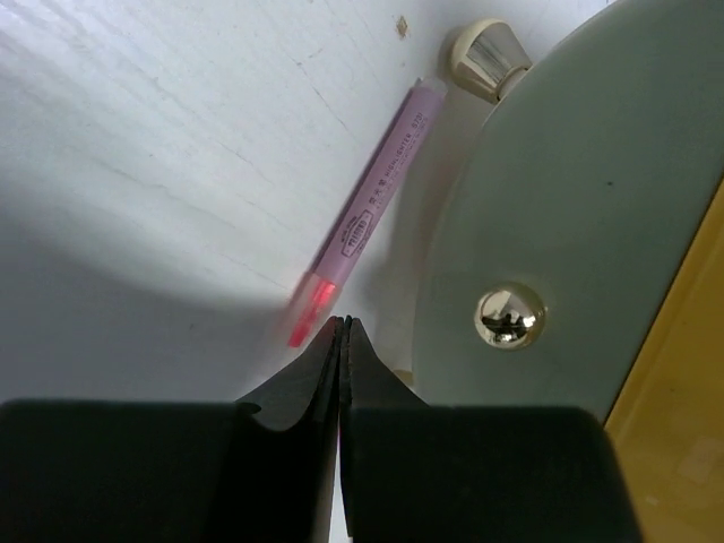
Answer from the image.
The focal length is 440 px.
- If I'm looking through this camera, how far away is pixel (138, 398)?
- 11.9 cm or so.
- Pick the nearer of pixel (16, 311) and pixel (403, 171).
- Pixel (16, 311) is in front.
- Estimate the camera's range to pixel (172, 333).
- 12.0 cm from the camera.
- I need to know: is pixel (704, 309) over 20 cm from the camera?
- no
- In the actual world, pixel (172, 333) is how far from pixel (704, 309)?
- Looks like 13.8 cm.
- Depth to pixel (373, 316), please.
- About 19.3 cm.
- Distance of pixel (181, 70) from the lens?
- Around 9.6 cm.
